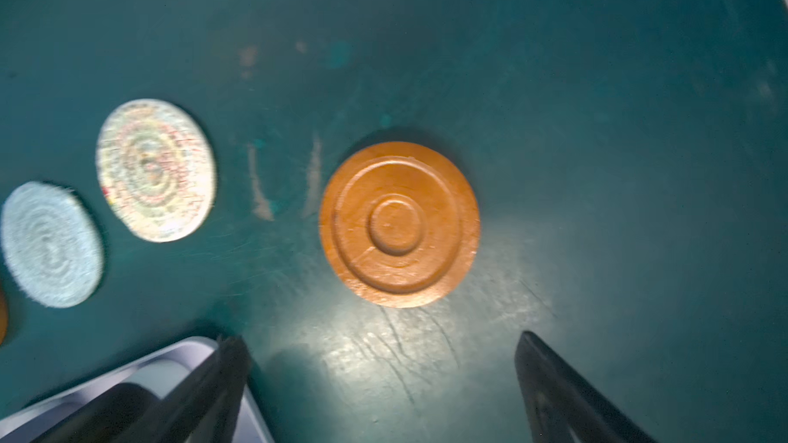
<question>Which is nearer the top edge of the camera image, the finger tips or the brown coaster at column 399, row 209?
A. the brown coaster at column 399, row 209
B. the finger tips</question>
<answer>A.</answer>
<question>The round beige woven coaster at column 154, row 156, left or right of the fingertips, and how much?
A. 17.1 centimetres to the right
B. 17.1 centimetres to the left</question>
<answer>B.</answer>
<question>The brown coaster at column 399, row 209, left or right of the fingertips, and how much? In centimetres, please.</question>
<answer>2.0 centimetres to the right</answer>
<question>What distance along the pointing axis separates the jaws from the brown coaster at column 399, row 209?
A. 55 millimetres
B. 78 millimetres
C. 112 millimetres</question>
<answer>C.</answer>
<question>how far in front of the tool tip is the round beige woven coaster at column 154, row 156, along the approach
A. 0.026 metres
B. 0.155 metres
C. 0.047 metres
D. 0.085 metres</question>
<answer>B.</answer>
